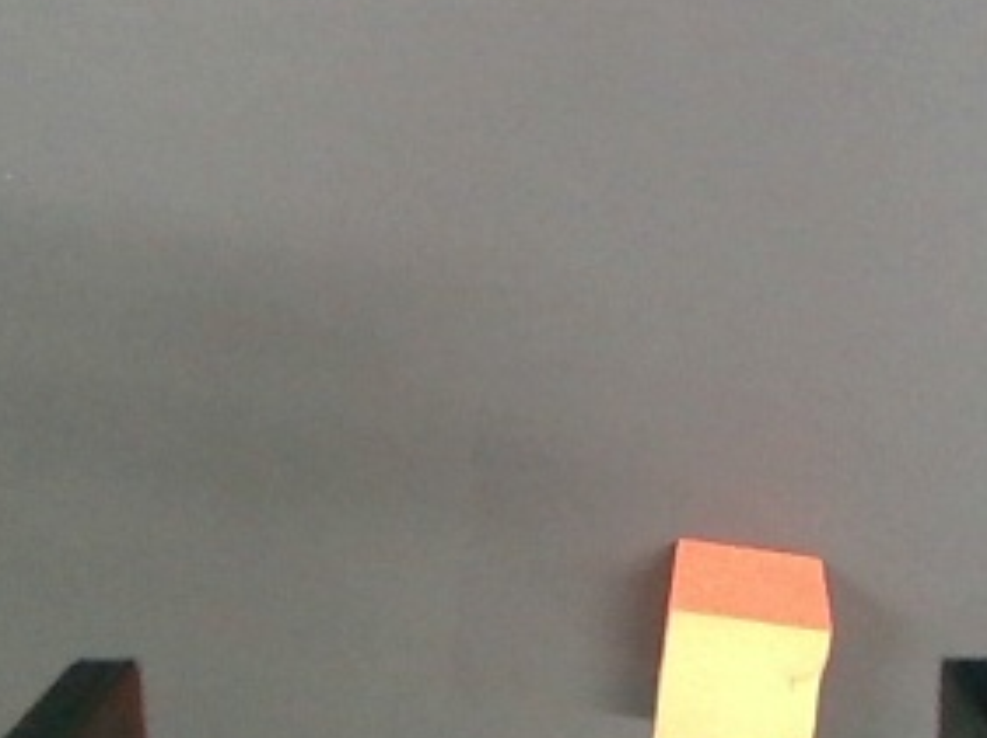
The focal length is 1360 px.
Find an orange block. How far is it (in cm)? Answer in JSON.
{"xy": [747, 610], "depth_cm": 50.9}
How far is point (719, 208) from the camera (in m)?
0.53
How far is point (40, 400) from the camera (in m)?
0.57
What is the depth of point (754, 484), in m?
0.55
